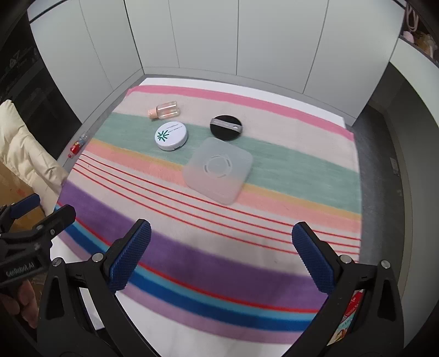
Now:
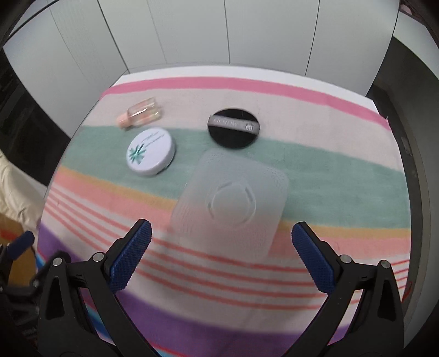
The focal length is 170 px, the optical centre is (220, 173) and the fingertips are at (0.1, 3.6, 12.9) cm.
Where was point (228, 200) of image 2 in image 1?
[216, 163]
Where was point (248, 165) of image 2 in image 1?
[230, 147]
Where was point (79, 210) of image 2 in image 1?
[109, 170]
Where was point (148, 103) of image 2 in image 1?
[171, 104]
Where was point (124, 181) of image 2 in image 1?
[150, 152]
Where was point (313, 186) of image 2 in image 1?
[272, 167]
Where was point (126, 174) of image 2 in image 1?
[152, 148]
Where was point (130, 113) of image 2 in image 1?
[157, 109]
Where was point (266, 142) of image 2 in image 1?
[245, 138]
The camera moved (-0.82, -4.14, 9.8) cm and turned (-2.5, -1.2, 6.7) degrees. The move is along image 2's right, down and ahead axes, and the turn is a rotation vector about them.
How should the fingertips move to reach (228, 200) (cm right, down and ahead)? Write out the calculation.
Same point in image 1: (216, 163)
Lens distortion: small
Without the rotation = (216, 163) rotated by (2.5, 1.2, -6.7) degrees = (218, 156)
Shift in y = 156 - 200 = -44 px
Pixels from centre = 156 - 173 = -17 px
Depth = (focal length × move down - pixels from centre × move ahead) / shift = (170 × (-4.14) - (-17) × 9.8) / (-44) = (-703.8 - (-166.6)) / (-44) = -537.2 / (-44) = 12.2 cm
Right of the camera = (x - centre x) × depth / focal length = (228 - 220) × 12.2 / 170 = 0.6 cm
Down from the camera = (y - centre y) × depth / focal length = (200 - 173) × 12.2 / 170 = 1.9 cm
Offset = (right, down, depth) - fingertips = (0.6, 1.9, 12.2) - (0.1, 3.6, 12.9) = (0.5, -1.7, -0.7) cm
Between the fingers? no
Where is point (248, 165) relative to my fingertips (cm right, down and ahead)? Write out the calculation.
Same point in image 1: (230, 147)
Lens distortion: small
Without the rotation = (230, 147) rotated by (2.5, 1.2, -6.7) degrees = (230, 138)
Shift in y = 138 - 165 = -27 px
Pixels from centre = 138 - 173 = -35 px
Depth = (focal length × move down - pixels from centre × move ahead) / shift = (170 × (-4.14) - (-35) × 9.8) / (-27) = (-703.8 - (-343)) / (-27) = -360.8 / (-27) = 13.4 cm
Right of the camera = (x - centre x) × depth / focal length = (248 - 220) × 13.4 / 170 = 2.2 cm
Down from the camera = (y - centre y) × depth / focal length = (165 - 173) × 13.4 / 170 = -0.6 cm
Offset = (right, down, depth) - fingertips = (2.2, -0.6, 13.4) - (0.1, 3.6, 12.9) = (2.1, -4.2, 0.5) cm
Between the fingers? no
